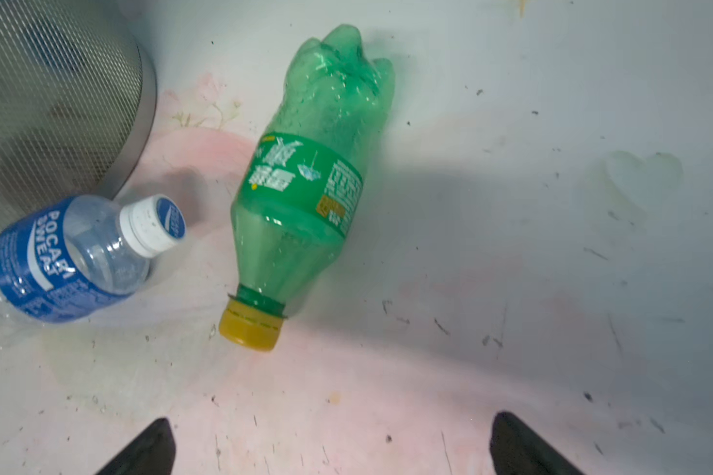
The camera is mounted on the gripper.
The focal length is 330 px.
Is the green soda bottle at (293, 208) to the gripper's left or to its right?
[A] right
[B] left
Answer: B
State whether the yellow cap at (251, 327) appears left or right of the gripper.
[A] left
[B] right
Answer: A
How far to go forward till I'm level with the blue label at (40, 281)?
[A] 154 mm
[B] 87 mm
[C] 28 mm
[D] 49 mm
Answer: B
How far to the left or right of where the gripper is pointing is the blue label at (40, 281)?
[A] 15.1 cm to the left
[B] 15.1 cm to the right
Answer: A
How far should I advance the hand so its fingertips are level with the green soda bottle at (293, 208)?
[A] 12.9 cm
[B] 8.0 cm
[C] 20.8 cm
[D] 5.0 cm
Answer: B
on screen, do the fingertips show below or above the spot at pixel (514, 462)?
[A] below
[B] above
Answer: B
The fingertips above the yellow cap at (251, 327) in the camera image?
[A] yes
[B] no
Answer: B
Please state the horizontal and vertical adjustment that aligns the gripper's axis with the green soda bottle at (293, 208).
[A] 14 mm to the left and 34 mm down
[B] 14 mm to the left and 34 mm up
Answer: B
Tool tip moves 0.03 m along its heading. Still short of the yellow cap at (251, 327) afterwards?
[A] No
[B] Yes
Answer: B
